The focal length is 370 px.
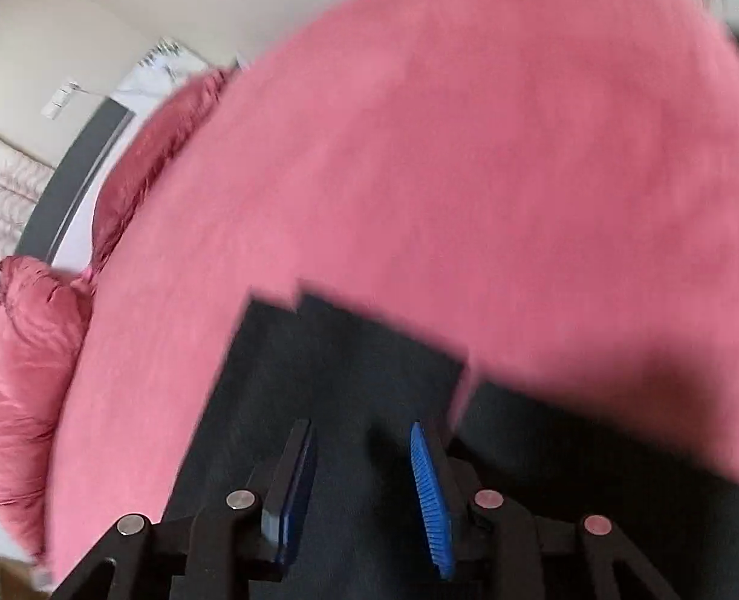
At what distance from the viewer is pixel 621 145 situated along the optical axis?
0.516 ft

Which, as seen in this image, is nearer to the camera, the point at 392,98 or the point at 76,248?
the point at 392,98

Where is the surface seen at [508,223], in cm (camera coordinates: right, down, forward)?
(7.1, -3.9, 17.8)

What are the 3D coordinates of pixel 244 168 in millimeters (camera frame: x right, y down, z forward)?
(-151, -163, 416)

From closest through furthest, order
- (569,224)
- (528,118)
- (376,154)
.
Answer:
(569,224) → (528,118) → (376,154)

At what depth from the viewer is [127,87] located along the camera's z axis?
1.454 metres

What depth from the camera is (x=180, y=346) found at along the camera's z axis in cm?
31.9

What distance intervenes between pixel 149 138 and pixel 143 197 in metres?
0.194

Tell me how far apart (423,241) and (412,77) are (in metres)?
0.194

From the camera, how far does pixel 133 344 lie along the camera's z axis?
16.80 inches

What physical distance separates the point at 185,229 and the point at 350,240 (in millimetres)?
332

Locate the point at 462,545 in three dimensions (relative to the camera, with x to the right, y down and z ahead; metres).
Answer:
(0.020, 0.050, 0.063)

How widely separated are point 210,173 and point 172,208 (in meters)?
0.141

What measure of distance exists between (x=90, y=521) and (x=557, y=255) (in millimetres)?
642

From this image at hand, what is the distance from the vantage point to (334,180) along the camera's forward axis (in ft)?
0.912

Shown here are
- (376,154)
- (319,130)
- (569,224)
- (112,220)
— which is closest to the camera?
(569,224)

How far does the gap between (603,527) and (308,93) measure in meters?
0.492

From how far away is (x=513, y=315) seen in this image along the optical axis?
0.155m

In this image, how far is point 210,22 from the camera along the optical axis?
1425 mm

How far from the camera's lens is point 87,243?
1.354 metres

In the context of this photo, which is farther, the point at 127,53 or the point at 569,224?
the point at 127,53

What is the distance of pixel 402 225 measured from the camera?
21.7 centimetres

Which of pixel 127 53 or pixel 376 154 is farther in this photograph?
pixel 127 53
